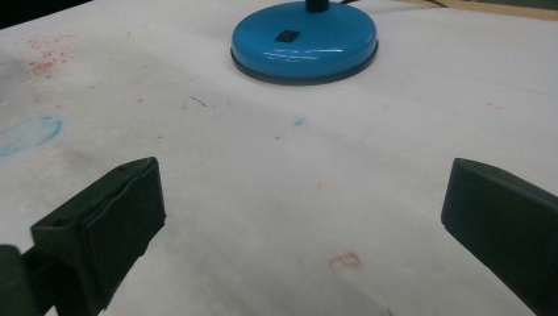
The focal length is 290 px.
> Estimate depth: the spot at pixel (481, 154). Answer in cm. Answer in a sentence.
Along the camera's viewing axis, the spot at pixel (481, 154) is 17.1cm out.
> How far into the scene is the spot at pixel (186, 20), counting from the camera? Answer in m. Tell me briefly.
The depth of the spot at pixel (186, 20) is 0.373m.
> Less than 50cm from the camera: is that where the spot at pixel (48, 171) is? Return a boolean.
True
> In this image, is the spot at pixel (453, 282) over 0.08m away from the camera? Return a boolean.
True
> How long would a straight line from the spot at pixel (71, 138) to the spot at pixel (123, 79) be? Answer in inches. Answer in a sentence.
In the real scene, the spot at pixel (71, 138) and the spot at pixel (123, 79) are separated by 3.4in, point to point.
